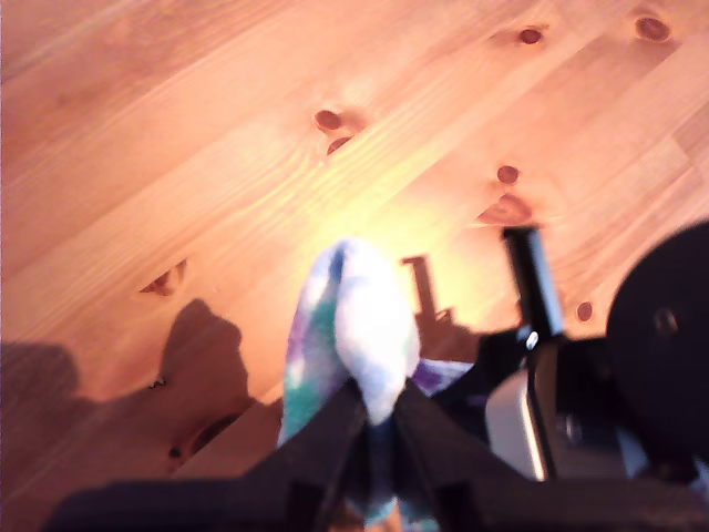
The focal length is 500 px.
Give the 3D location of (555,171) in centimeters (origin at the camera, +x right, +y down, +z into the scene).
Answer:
(13.5, -7.5, 36.0)

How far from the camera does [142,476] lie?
0.925ft

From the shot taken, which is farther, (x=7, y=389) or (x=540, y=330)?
(x=7, y=389)

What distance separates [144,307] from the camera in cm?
29.1

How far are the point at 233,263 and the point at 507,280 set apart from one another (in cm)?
18.2

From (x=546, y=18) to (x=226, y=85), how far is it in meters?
0.24

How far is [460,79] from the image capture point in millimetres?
351

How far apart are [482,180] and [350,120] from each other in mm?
99

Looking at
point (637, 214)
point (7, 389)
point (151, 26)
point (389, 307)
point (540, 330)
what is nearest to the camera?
point (389, 307)

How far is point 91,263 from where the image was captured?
0.941 feet

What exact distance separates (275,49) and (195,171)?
95mm

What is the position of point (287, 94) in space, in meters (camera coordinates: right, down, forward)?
(-0.051, -0.116, 0.322)

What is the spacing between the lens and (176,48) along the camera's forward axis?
0.31 m

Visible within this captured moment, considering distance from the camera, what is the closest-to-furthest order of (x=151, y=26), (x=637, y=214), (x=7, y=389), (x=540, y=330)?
1. (x=540, y=330)
2. (x=7, y=389)
3. (x=151, y=26)
4. (x=637, y=214)

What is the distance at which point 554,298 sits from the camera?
243 millimetres

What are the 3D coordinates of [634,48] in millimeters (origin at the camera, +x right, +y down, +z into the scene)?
(205, -175, 386)

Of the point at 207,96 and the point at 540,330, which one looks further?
the point at 207,96

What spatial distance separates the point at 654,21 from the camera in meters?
0.39

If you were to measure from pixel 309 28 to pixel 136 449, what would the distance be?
0.916ft

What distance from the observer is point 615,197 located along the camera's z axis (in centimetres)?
36.9

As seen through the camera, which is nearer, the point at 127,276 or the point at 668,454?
the point at 668,454

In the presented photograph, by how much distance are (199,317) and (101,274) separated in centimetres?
5.9

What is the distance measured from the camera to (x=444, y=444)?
0.09 m
